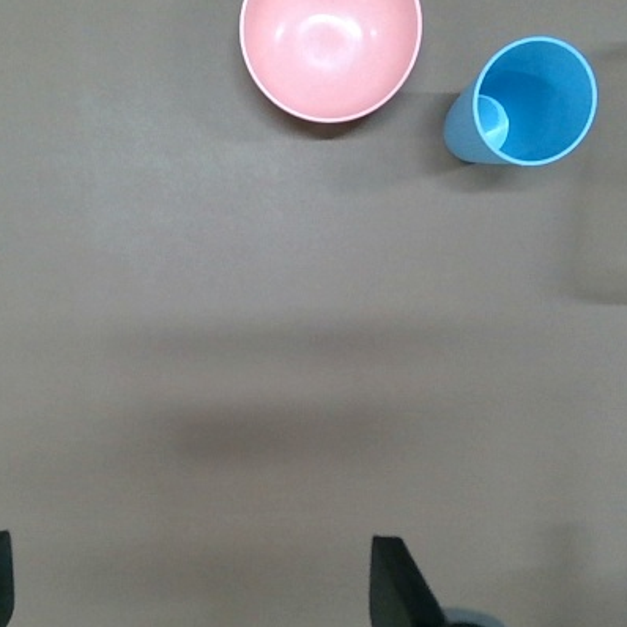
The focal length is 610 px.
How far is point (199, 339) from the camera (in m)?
0.535
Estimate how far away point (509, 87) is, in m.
0.470
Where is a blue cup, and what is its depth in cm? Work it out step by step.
Location: (525, 112)
Endpoints: (520, 40), (520, 164)
Size in the image = 164 - 40 = 124 px
Actual size ≈ 9.0 cm
Depth = focal length · actual size / size in the image = 610 · 9.0 / 124 = 44.3 cm
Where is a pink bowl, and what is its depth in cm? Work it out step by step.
Location: (330, 13)
Endpoints: (240, 34), (419, 34)
Size in the image = 419 - 240 = 179 px
Actual size ≈ 13.4 cm
Depth = focal length · actual size / size in the image = 610 · 13.4 / 179 = 45.7 cm
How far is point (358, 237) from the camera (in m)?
0.520
